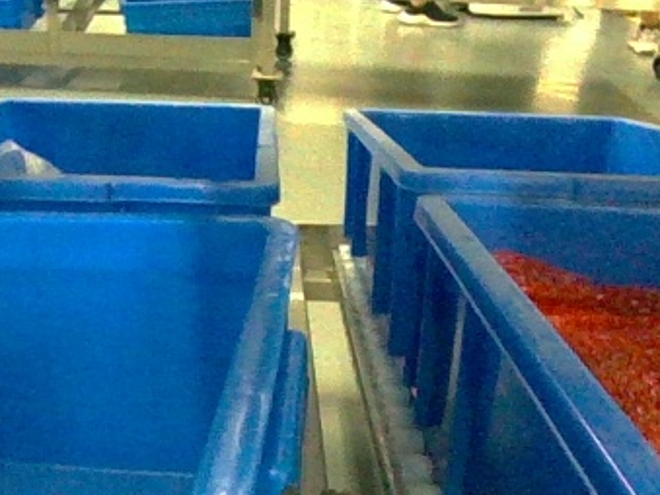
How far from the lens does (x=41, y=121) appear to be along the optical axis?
0.98 metres

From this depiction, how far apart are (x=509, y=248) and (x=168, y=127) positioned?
1.841 ft

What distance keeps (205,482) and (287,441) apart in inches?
2.06

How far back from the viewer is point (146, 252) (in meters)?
0.41

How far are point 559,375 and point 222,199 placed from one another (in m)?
0.32

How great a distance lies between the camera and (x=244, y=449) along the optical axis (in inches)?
8.18

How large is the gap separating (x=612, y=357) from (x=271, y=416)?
0.28 meters

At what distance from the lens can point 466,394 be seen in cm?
43.5

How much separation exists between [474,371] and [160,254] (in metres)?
0.18

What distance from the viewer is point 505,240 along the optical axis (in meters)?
0.56

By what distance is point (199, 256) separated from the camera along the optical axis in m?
0.41

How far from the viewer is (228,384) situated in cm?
24.9

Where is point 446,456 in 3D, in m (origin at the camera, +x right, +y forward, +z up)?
(0.075, 0.507, -0.136)

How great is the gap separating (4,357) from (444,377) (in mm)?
277

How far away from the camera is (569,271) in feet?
1.71

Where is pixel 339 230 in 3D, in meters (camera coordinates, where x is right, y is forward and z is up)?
(0.010, 0.965, 0.019)

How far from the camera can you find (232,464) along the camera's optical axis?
0.20 m

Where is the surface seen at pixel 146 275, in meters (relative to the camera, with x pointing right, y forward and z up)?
(-0.100, 0.418, -0.015)
